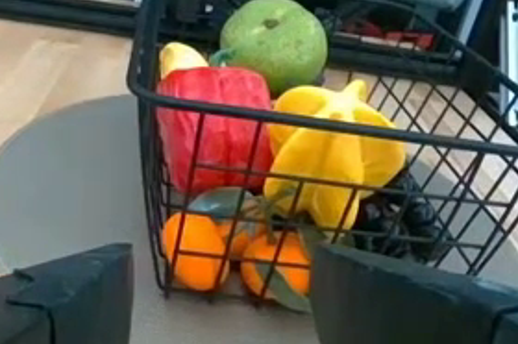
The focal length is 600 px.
Which way the green fruit at <271, 34> moves to reach the basket at <448, 239>, left or right in the image: right.
The basket at <448, 239> sits, compared with the orange fruit at <197, 256>, to the right in the photo.
The way the orange fruit at <197, 256> must go, vertically in the frame, to land at the green fruit at <271, 34> is up.
Along the image's vertical axis, the basket at <448, 239> is displaced from the green fruit at <271, 34> in this direction: down.
